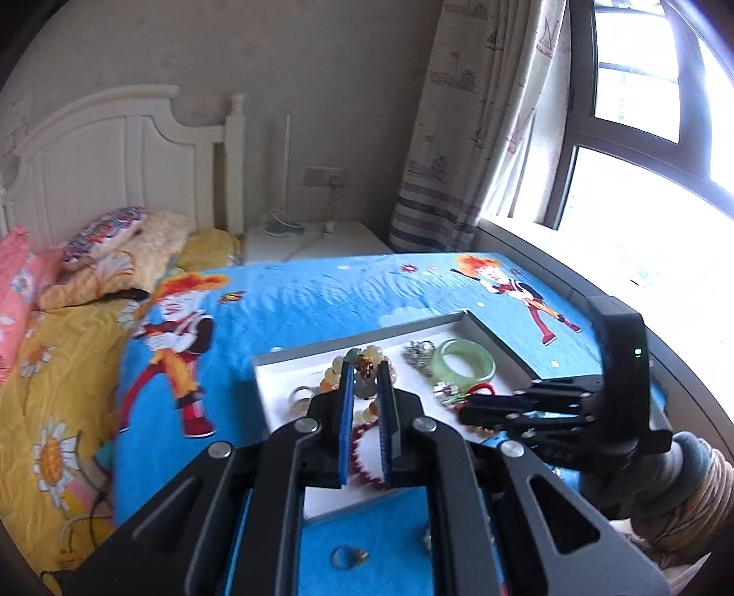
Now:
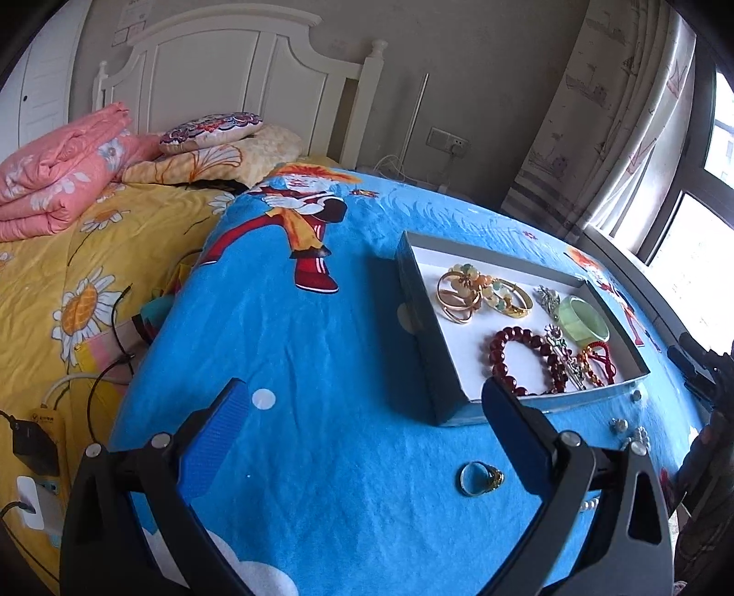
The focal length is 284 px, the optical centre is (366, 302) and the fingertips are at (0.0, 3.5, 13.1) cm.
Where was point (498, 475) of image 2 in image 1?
[363, 553]
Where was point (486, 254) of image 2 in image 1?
[338, 343]
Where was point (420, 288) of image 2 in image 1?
[265, 422]
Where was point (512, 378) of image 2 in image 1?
[366, 472]
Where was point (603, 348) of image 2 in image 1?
[485, 388]
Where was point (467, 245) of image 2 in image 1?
[319, 339]
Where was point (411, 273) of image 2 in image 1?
[260, 406]
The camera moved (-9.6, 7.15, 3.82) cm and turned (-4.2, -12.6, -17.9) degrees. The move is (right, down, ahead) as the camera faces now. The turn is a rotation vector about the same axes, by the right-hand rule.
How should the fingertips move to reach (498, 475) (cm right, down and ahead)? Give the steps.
Same point in image 1: (363, 553)
Lens distortion: too large to triangulate
Depth ≈ 12.6 cm
Right of the camera ≈ 7.5 cm
Down from the camera ≈ 9.9 cm
From the fingertips = (right, down, depth) - fingertips = (7.5, 9.9, 12.6) - (0.0, 3.5, 13.1) = (7.5, 6.4, -0.5) cm
Between the fingers? no
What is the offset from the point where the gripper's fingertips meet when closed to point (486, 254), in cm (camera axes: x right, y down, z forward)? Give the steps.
Same point in image 1: (338, 343)
Lens distortion: too large to triangulate
Depth ≈ 27.4 cm
Right of the camera ≈ 12.5 cm
Down from the camera ≈ -4.9 cm
From the fingertips = (right, down, depth) - fingertips = (12.5, -4.9, 27.4) - (0.0, 3.5, 13.1) = (12.5, -8.4, 14.3) cm
Between the fingers? no
